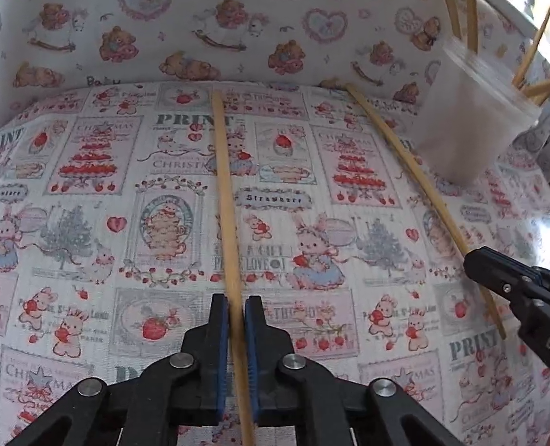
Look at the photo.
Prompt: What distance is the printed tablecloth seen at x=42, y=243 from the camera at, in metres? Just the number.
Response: 0.122

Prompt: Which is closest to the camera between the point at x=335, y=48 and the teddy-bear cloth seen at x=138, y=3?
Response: teddy-bear cloth seen at x=138, y=3

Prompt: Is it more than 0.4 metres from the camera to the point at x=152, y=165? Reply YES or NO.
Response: NO

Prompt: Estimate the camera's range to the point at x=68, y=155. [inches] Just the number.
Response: 6.2

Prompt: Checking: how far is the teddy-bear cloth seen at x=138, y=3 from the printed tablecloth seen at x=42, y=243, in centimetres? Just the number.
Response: 16.9

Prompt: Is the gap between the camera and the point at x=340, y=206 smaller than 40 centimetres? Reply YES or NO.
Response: YES

